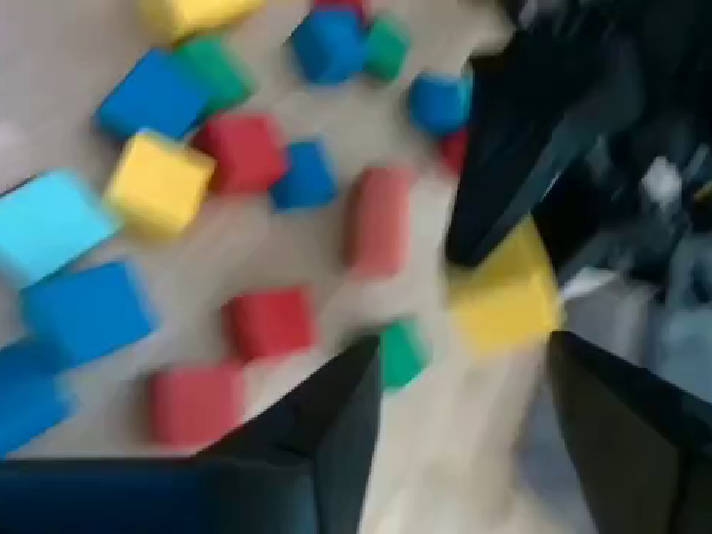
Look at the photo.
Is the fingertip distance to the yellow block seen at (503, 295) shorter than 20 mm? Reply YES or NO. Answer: NO
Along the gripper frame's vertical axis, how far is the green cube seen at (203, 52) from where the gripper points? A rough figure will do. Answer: up: 72 mm
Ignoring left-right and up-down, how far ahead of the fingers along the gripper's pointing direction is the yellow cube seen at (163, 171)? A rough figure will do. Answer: around 92 mm
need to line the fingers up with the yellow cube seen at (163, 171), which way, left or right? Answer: left
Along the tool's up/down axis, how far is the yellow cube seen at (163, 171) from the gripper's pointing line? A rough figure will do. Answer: up: 26 mm
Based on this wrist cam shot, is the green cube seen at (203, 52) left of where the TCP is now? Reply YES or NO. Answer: YES
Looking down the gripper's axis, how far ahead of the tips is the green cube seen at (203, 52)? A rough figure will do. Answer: around 144 mm
